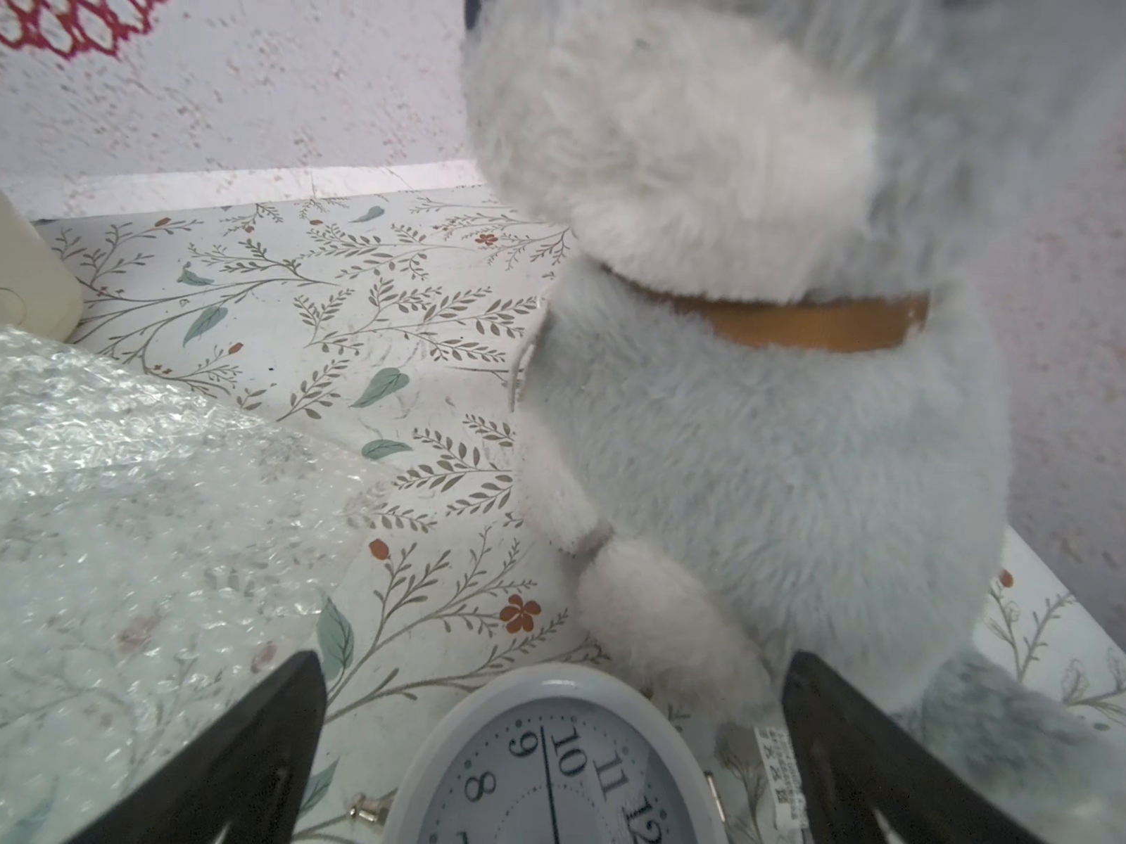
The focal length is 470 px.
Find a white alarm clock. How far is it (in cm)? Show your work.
Location: (554, 760)
Opposite edges: (417, 753), (692, 753)
Span in the image = 692 - 417 = 275 px
True span ≈ 6.9 cm
Distance = focal length · true span / span in the image = 470 · 6.9 / 275 = 11.8 cm
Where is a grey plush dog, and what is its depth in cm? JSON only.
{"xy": [783, 156], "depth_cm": 6.4}
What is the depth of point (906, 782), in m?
0.064
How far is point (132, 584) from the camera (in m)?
0.183
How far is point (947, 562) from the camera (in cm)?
10.6
